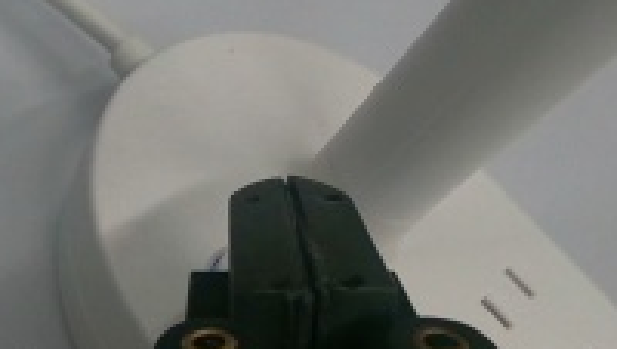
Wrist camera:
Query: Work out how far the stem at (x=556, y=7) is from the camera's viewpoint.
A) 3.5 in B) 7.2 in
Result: A
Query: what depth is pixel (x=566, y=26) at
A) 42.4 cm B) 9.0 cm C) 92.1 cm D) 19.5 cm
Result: B
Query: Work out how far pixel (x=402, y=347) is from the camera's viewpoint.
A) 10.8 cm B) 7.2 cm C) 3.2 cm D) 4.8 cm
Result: B
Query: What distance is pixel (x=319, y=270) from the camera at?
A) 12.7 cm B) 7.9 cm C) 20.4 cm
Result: B
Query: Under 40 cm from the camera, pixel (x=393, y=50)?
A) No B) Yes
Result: B
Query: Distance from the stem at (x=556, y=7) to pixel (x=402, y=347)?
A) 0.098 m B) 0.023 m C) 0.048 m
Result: C
